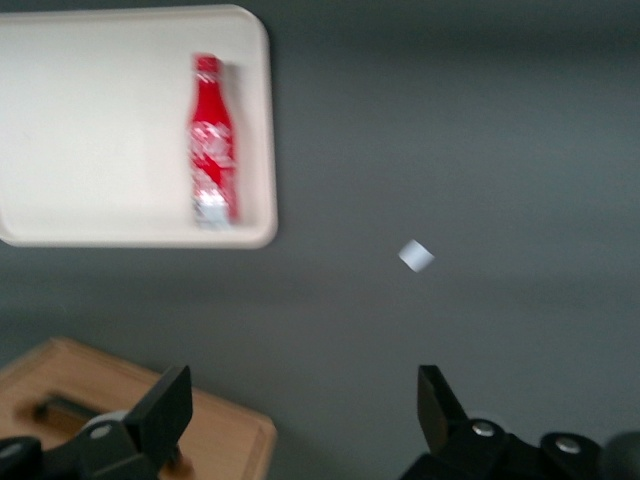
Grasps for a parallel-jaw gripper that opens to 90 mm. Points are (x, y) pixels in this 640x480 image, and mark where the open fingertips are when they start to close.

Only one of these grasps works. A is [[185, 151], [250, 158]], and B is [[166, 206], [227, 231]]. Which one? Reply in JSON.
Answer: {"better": "A", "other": "slips"}

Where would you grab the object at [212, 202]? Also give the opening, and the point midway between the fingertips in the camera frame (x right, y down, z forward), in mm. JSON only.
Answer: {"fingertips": [[181, 136], [253, 158]], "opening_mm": 86, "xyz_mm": [-123, -108, 443]}

